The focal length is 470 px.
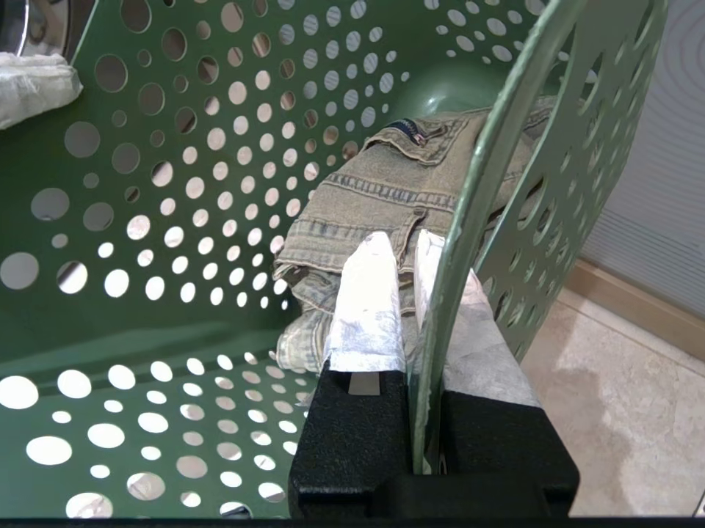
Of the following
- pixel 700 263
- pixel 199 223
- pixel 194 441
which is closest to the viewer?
pixel 194 441

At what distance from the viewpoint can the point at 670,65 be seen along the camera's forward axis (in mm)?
405

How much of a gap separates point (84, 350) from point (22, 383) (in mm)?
35

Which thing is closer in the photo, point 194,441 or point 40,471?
point 40,471

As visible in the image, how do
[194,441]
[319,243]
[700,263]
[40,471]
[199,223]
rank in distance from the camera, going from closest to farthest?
[40,471], [194,441], [199,223], [319,243], [700,263]

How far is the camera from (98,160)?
0.807 feet

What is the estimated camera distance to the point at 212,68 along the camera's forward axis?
278mm

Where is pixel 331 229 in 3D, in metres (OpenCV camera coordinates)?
(-0.016, -0.028, 0.370)

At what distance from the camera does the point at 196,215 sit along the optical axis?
310 millimetres

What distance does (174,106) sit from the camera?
0.878 ft

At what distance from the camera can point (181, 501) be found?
22.7 cm

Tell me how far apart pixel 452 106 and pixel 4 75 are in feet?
1.101

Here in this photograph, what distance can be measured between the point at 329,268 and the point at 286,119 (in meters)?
0.115

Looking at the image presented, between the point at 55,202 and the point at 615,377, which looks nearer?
the point at 55,202

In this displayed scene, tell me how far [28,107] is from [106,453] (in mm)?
166

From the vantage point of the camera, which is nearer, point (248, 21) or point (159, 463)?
point (159, 463)

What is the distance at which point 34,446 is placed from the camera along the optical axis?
0.217m

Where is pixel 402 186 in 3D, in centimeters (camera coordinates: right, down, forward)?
(3.8, -6.0, 35.8)

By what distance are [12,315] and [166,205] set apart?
99 mm

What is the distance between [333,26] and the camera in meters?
0.345

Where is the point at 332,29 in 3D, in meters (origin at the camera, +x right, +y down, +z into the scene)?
(-0.015, -0.174, 0.344)

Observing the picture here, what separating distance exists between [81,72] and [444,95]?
0.297 metres

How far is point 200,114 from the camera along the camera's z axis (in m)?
0.283
